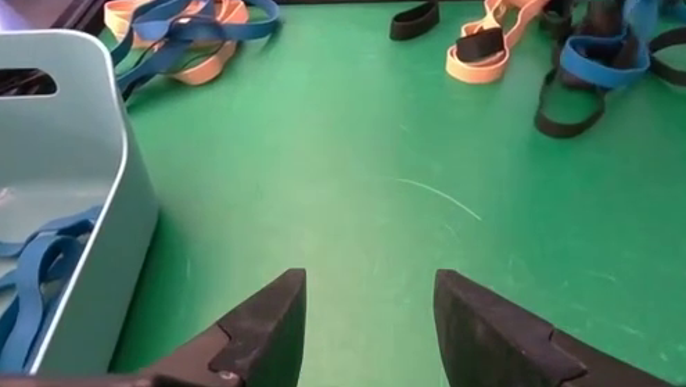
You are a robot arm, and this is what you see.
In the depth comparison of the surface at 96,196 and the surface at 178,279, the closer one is the surface at 178,279.
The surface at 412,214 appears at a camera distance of 30.2 cm.
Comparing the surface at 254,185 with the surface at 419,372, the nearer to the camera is the surface at 419,372.
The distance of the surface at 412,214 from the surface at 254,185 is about 11.5 cm.
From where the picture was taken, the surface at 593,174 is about 31.4 cm away.
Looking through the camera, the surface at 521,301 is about 25.8 cm away.
